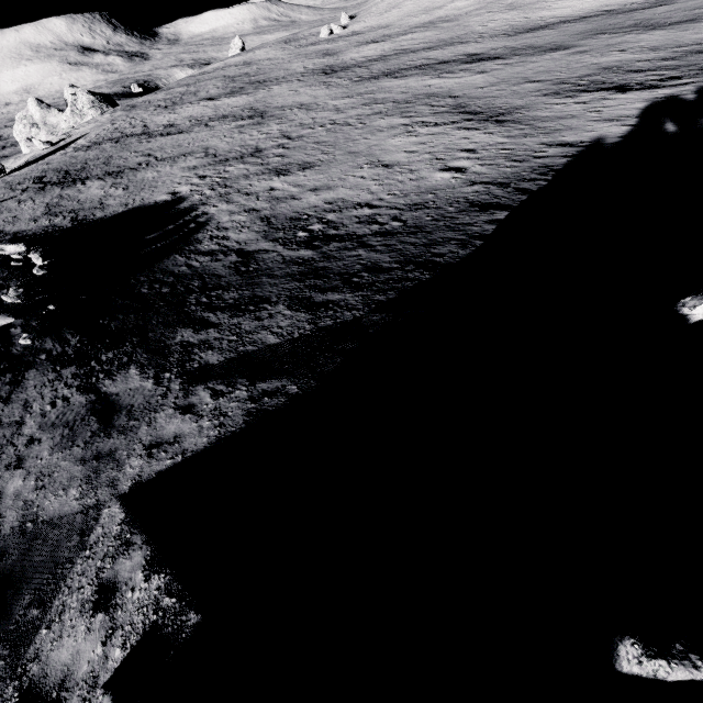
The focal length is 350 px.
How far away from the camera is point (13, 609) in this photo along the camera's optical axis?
5363 mm

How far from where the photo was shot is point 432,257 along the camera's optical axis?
12.2 metres

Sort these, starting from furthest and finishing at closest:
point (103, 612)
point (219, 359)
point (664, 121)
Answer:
point (664, 121) > point (219, 359) > point (103, 612)

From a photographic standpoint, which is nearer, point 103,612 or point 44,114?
point 103,612

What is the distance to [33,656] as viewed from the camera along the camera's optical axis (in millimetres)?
4562

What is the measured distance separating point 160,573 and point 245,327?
7.79 meters

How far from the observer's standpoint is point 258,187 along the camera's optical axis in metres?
23.5

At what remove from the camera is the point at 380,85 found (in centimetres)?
4041

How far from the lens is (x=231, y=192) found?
77.7 ft

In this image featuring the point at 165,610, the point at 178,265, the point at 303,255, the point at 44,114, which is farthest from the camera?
the point at 44,114

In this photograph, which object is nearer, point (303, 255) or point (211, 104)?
point (303, 255)

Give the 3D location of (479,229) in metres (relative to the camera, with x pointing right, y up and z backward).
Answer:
(4.85, 4.64, -13.32)

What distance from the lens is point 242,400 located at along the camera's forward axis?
8.04 m

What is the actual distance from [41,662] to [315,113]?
42356mm

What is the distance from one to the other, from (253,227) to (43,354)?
35.8 feet

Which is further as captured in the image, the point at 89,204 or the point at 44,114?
the point at 44,114

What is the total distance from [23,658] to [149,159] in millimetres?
40700

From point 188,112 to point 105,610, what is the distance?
2515 inches

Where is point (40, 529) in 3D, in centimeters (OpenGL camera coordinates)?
(-598, -343, -675)

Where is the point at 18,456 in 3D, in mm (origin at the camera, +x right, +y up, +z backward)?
(-8217, -2586, -8664)

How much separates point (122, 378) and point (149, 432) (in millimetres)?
3234

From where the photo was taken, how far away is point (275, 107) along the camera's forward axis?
4241 centimetres

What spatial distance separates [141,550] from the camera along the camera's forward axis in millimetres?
5012
